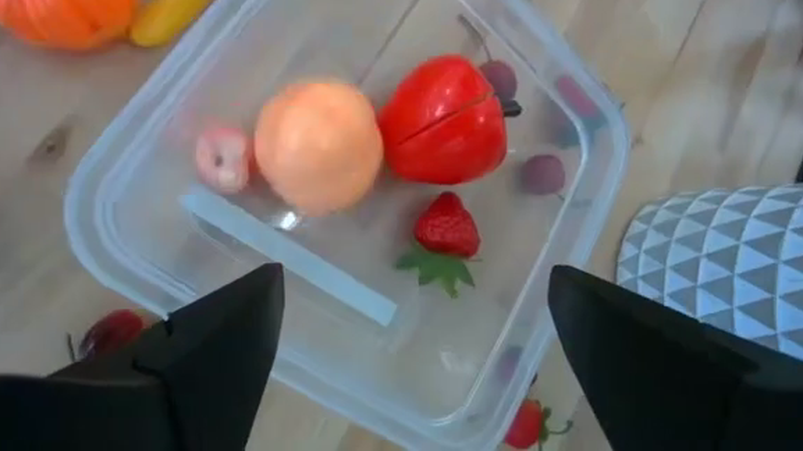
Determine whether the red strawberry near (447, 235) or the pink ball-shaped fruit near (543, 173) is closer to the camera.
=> The red strawberry.
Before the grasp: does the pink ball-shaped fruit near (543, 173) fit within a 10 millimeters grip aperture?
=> No.
